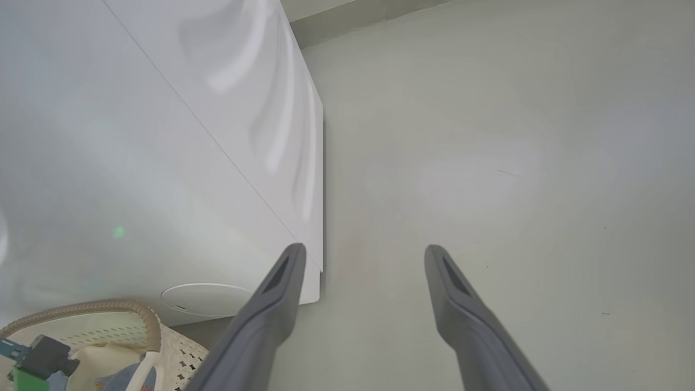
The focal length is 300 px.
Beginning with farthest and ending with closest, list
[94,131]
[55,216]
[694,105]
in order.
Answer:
[694,105]
[55,216]
[94,131]

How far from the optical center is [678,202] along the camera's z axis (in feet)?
1.159

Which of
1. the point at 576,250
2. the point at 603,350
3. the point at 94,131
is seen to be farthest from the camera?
the point at 576,250

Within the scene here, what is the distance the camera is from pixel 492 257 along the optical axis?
383 millimetres

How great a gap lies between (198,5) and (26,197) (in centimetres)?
21.2

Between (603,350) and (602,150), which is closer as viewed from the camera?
(603,350)

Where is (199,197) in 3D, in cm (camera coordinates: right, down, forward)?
(-10.8, 0.2, 22.4)

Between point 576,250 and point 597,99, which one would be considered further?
point 597,99

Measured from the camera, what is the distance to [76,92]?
0.161 m

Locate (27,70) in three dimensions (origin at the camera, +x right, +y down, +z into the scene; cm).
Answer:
(-15.4, -6.1, 14.9)

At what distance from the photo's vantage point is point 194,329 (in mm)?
424

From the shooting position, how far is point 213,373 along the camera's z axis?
5.7 centimetres

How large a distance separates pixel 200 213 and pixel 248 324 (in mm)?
187

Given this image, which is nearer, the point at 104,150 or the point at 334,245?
the point at 104,150

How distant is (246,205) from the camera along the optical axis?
28.8 centimetres

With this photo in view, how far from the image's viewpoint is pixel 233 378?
58 mm

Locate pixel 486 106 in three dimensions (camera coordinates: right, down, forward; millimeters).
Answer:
(259, -165, 572)

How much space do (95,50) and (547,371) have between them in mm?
437

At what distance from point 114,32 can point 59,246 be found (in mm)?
198

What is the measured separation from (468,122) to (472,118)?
0.012 meters

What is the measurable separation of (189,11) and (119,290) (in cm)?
29.1

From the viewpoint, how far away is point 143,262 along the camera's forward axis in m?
0.285

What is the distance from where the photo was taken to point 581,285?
1.063 ft
